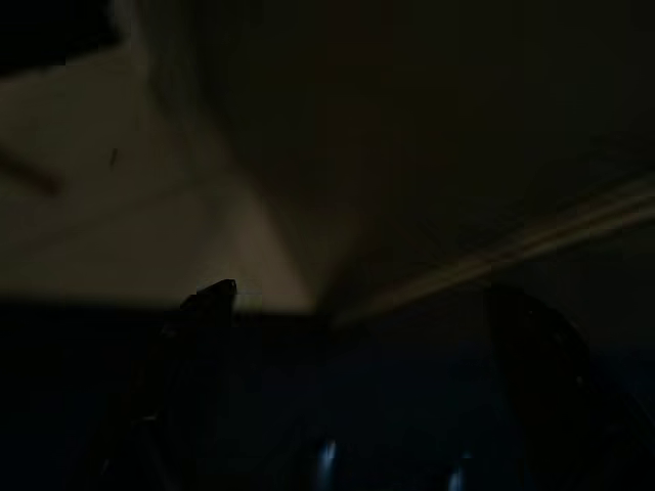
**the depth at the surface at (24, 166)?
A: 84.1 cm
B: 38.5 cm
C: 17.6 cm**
A

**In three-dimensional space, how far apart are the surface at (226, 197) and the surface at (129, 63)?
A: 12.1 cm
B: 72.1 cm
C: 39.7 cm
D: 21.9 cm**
C

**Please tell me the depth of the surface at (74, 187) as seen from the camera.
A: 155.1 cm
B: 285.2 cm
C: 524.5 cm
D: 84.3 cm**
D

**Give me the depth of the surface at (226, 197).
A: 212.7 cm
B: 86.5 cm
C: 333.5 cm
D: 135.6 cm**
B

